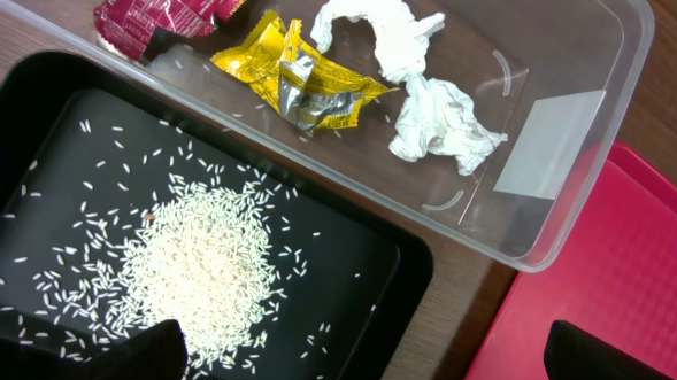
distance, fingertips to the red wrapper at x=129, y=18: 23.2 cm
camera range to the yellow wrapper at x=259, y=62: 24.6 cm
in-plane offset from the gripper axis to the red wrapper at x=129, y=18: left: 13.9 cm, up: 7.7 cm
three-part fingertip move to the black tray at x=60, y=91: left: 18.3 cm, up: 3.8 cm, forward: 15.6 cm
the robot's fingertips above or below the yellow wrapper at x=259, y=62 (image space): below
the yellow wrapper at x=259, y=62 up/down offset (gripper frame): up: 5.0 cm
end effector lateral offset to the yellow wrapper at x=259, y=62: left: 7.2 cm
